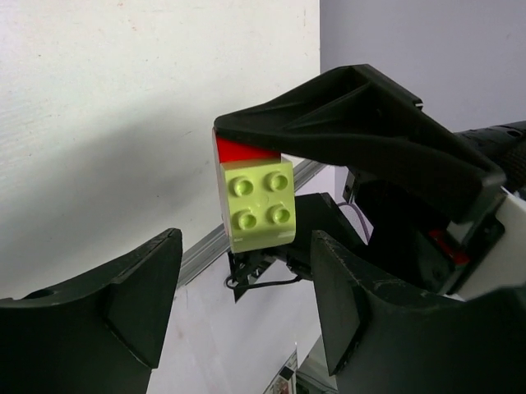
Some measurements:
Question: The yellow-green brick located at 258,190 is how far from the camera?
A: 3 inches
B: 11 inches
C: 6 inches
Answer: C

